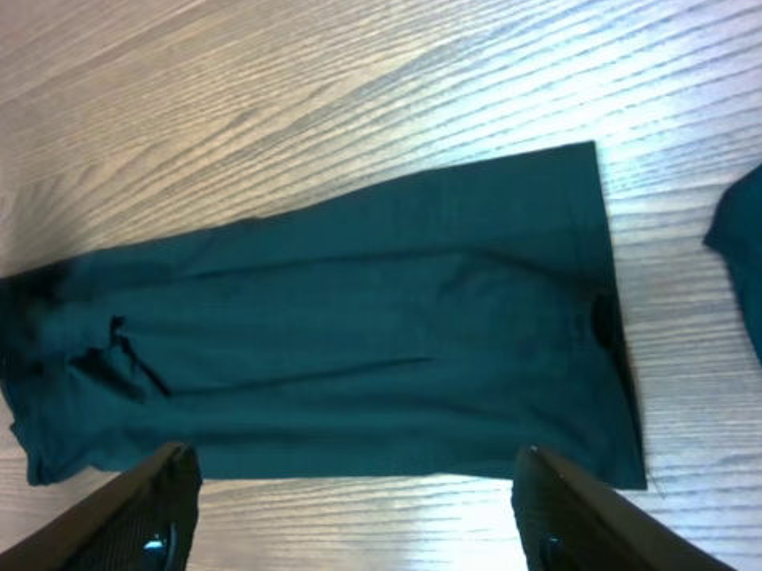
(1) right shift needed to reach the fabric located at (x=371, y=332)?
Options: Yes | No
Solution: Yes
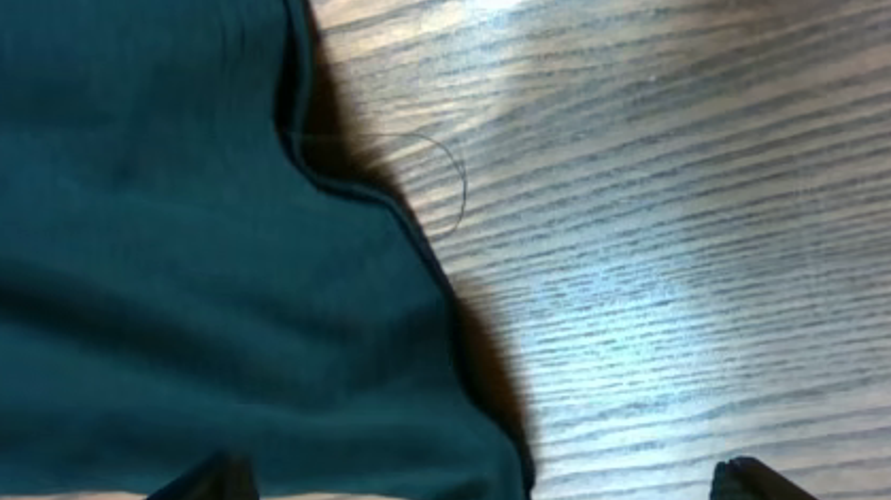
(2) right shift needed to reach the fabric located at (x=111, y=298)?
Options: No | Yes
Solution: No
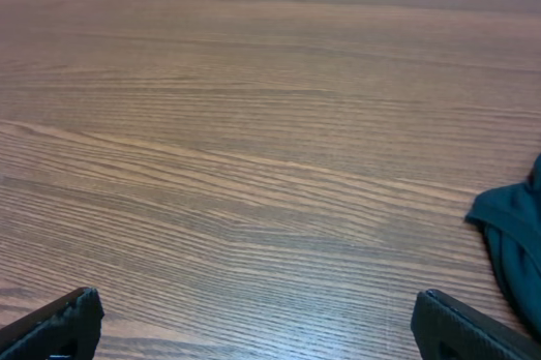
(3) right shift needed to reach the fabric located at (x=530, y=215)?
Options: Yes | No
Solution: Yes
